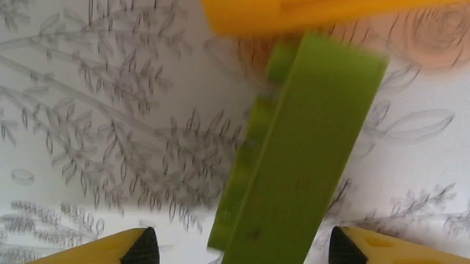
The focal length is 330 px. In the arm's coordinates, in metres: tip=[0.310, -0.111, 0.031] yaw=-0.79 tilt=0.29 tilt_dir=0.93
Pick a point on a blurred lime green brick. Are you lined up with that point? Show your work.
Blurred lime green brick: at (302, 173)
Going straight down, the gripper lands at: (243, 243)
Offset right in the image ≈ 0.014 m
Offset up in the image ≈ 0.026 m
Image right, in the arm's axes = (cos(yaw), sin(yaw)) = (cos(-0.79), sin(-0.79)) = (0.704, -0.710)
Image up, in the arm's axes = (-sin(yaw), cos(yaw)) = (0.710, 0.704)
Move = offset right · image right + offset up · image up = 0.014 · (0.704, -0.710) + 0.026 · (0.710, 0.704) = (0.028, 0.008) m
New position = tip + move = (0.310, -0.111) + (0.028, 0.008) = (0.338, -0.103) m
Length of the move = √(0.028² + 0.008²) = 0.029 m
Lined up (within 0.02 m)? 0.029 ≥ 0.02, so no
